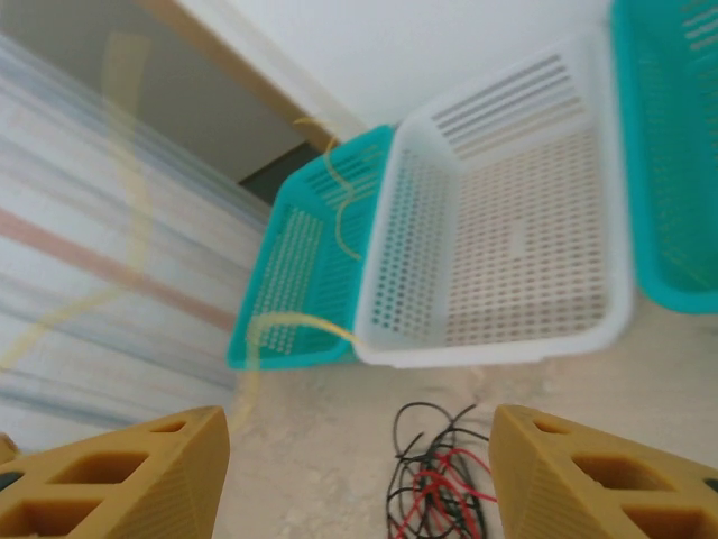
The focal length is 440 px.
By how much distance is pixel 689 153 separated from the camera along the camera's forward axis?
0.401m

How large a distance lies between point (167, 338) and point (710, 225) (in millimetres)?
787

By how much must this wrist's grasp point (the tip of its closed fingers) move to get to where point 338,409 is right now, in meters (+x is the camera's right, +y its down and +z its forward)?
(-0.025, 0.155, 0.494)

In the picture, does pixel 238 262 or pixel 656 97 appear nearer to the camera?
pixel 656 97

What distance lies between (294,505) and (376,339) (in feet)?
0.881

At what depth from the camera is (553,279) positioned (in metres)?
0.447

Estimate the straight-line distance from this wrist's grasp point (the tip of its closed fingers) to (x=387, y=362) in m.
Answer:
0.333

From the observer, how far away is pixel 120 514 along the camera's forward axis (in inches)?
2.21

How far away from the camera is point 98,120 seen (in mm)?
770

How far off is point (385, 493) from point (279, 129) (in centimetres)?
277.6

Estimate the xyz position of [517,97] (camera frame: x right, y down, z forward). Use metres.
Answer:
(0.191, -0.200, 0.519)

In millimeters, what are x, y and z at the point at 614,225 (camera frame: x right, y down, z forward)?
(191, -31, 324)

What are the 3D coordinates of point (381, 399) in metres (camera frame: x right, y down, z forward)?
(0.032, 0.163, 0.544)

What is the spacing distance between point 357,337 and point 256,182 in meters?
3.134

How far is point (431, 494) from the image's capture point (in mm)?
437

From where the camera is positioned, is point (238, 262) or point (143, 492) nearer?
point (143, 492)

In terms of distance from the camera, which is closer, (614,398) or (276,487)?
(614,398)

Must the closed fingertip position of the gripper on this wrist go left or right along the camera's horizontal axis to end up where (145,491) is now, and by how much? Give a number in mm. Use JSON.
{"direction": "left", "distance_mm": 30}

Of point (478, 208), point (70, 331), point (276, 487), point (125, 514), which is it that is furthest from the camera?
point (70, 331)

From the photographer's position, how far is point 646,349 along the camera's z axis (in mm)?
366

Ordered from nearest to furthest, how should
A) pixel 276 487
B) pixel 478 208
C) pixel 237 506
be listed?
pixel 478 208
pixel 276 487
pixel 237 506

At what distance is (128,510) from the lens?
0.189ft

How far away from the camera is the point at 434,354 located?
1.259 feet

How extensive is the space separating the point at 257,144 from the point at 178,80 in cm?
64.1

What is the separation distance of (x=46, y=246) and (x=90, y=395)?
9.64 inches

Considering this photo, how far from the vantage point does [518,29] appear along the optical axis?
58.1 cm

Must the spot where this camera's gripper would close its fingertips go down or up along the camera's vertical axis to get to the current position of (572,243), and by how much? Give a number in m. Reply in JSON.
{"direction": "up", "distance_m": 0.058}
